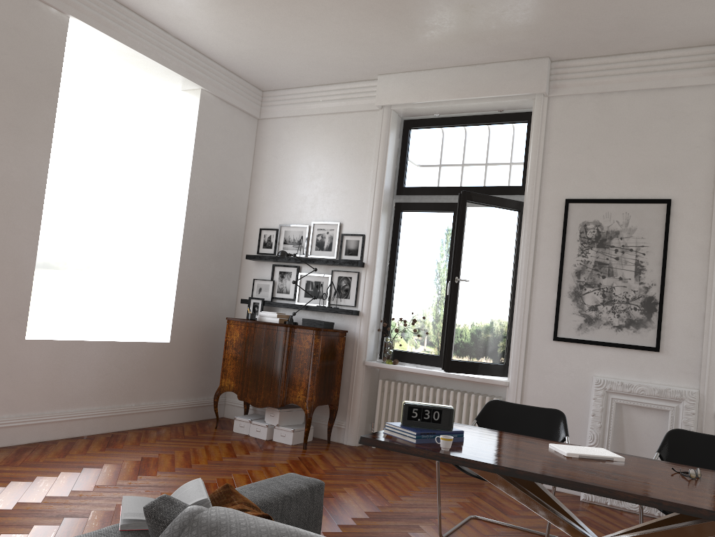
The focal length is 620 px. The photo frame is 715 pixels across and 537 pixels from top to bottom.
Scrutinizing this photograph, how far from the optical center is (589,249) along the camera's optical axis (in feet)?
18.5

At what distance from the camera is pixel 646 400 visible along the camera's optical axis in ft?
17.3

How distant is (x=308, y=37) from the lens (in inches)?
236

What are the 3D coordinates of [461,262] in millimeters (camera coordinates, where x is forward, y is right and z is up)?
(5968, 1006, 188)

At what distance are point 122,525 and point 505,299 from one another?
484 centimetres

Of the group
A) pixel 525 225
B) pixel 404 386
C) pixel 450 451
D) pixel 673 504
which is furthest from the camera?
pixel 404 386

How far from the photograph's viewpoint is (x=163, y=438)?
598 centimetres

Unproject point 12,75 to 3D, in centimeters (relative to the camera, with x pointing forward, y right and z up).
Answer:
(493, -274, 165)

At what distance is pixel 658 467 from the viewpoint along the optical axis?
318 cm

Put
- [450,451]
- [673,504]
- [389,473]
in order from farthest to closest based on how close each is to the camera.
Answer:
[389,473], [450,451], [673,504]

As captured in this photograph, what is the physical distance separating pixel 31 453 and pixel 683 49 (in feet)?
21.1

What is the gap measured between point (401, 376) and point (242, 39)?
3880 millimetres

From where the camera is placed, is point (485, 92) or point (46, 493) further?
point (485, 92)

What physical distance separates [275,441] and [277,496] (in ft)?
13.5

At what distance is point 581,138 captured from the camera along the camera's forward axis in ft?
19.0

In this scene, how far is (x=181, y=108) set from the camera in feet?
22.5

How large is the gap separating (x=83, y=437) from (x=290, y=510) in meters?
3.99

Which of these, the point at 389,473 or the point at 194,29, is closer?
the point at 389,473

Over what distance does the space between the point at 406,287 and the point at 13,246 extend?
12.4 feet

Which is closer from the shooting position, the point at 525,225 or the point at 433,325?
the point at 525,225

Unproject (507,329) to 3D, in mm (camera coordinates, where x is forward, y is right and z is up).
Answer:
(6122, 1481, -471)

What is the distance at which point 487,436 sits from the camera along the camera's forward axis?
140 inches

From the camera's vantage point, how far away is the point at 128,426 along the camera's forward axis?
617 cm
